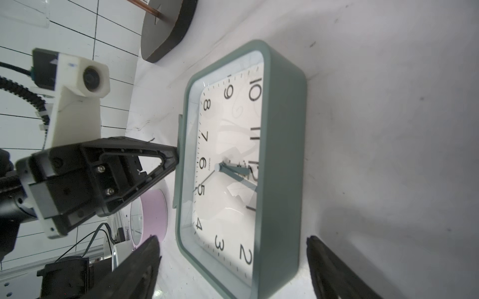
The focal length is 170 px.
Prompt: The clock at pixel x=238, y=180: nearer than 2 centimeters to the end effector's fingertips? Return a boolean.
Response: False

